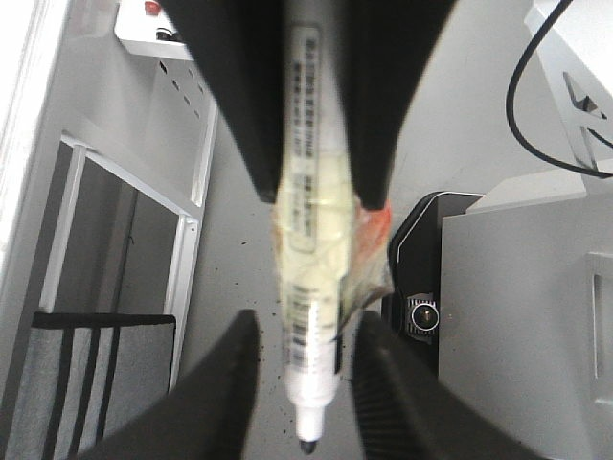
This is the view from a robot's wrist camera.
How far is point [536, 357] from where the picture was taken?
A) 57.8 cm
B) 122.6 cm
A) 57.8 cm
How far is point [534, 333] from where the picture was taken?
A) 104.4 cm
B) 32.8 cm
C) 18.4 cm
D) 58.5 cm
D) 58.5 cm
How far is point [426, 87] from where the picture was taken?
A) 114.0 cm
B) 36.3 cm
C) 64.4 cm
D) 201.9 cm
A) 114.0 cm
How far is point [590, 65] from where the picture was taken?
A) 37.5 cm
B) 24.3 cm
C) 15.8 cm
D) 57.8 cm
A) 37.5 cm
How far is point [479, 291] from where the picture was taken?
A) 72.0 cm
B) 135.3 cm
A) 72.0 cm
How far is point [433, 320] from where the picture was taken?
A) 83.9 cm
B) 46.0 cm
A) 83.9 cm
